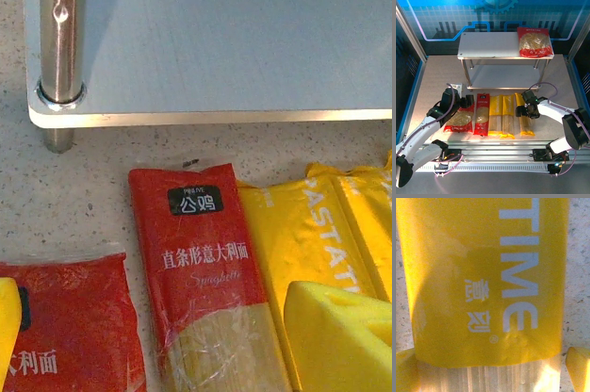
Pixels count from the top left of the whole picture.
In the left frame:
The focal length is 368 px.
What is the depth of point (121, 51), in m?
0.260
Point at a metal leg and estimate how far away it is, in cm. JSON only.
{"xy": [59, 24], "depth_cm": 17.5}
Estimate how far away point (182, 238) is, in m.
0.247
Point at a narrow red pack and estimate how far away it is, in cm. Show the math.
Position in the image: (207, 270)
Endpoints: (148, 291), (259, 272)
Size in pixels = √((259 - 148)² + (291 - 272)²) = 113 px
True size ≈ 7.8 cm
Depth = focal length × true size / size in pixels = 368 × 7.8 / 113 = 25.4 cm
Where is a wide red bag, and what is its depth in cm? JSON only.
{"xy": [47, 326], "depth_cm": 20.2}
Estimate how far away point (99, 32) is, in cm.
26.3
